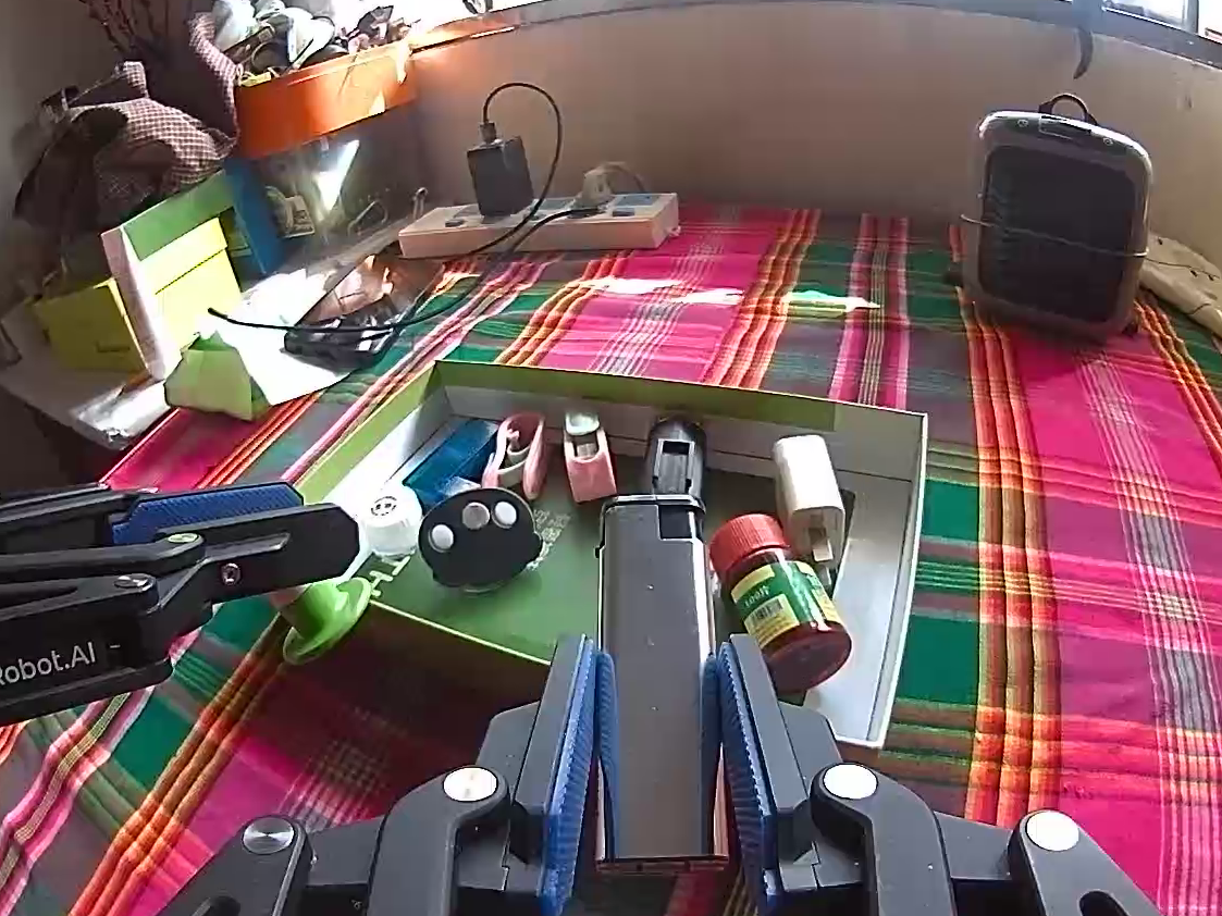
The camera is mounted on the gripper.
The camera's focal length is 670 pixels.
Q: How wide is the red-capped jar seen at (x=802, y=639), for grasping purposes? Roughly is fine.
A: About 3 centimeters across.
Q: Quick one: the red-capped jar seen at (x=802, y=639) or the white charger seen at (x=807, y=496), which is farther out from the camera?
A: Probably the white charger.
